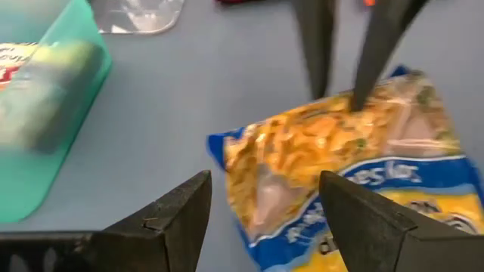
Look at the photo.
Operator: Looking down the gripper's axis, how far ahead of the tips is the yellow-and-blue plastic ramen packet? (Unit: millimetres) Answer in a sentence.
Robot: The yellow-and-blue plastic ramen packet lies ahead of the gripper tips, along the gripper axis, by 13 mm.
Operator: Where does the yellow-and-blue plastic ramen packet sit laterally compared with the fingertips? (Unit: millimetres) Answer in a sentence.
Robot: Seen from the wrist camera, the yellow-and-blue plastic ramen packet is offset from the fingertips by 59 mm right.
Operator: How much more must the gripper move forward for its fingers to be level with the teal bin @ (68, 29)? (Unit: millimetres) Answer in a sentence.
Robot: In the pointing direction, the distance still to close between the jaws and the teal bin is 105 mm.
Operator: Does the teal bin appear on the left or right relative to the tool tip? Answer in a sentence.
Robot: The teal bin is positioned to the gripper's left.
Operator: wrist view, fingers at the teal bin, up or down? Answer in a sentence.
Robot: Judging by the wrist camera, the tool tip reaches alignment with the teal bin by moving up.
